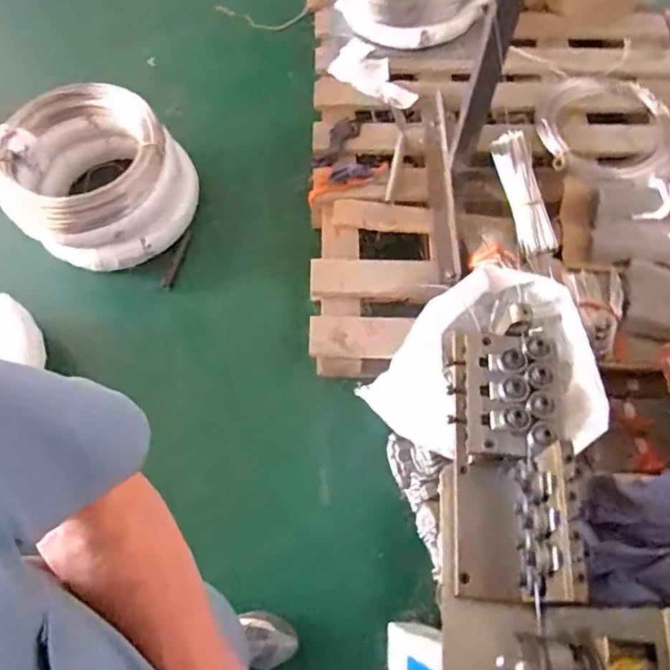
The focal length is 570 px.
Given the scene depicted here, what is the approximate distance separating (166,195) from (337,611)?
1038mm

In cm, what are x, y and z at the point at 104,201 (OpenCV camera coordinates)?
(-54.4, -31.4, 134.4)

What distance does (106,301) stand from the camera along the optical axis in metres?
1.69

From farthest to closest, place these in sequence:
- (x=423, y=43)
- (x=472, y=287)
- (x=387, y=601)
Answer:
(x=423, y=43)
(x=387, y=601)
(x=472, y=287)

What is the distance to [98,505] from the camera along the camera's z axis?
1.132 ft

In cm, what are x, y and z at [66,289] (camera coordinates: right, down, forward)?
(-79.9, -13.5, 168.9)

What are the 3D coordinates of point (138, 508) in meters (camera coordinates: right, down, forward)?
(-0.125, 0.111, 0.359)

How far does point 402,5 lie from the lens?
1.53 meters

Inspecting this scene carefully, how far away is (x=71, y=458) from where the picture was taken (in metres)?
0.31

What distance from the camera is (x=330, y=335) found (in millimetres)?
1319

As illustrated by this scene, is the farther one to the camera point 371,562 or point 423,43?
point 423,43

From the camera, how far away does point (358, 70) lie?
1.58m

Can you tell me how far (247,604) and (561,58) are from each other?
1.62 meters

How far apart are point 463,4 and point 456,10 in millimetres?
21

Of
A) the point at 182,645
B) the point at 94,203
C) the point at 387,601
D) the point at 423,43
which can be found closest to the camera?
the point at 182,645

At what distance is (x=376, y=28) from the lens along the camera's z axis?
1578 millimetres

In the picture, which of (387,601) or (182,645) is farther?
(387,601)

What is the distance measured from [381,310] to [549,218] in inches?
18.07

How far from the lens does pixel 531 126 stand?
1485 millimetres

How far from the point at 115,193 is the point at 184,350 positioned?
513mm

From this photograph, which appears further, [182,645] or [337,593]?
[337,593]

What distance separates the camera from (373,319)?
133.8 centimetres

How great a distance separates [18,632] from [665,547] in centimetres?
67.9
